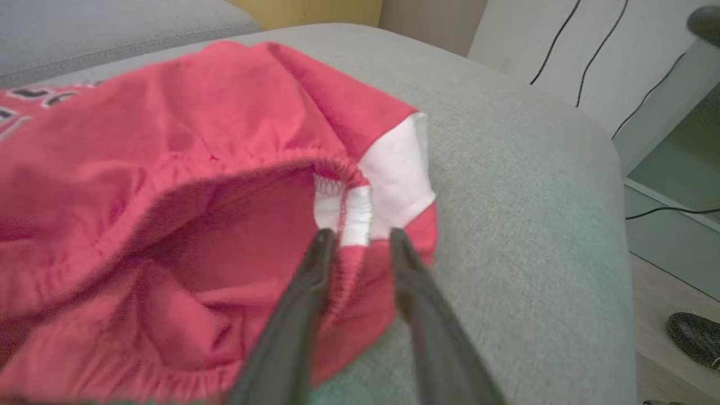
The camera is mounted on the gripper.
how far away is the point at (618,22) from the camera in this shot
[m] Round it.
0.66 meters
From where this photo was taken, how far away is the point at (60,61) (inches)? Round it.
12 inches
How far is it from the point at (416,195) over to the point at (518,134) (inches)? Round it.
7 inches
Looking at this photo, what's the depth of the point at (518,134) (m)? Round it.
0.26 meters
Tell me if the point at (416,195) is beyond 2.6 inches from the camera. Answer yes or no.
yes
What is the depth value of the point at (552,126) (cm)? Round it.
29 centimeters
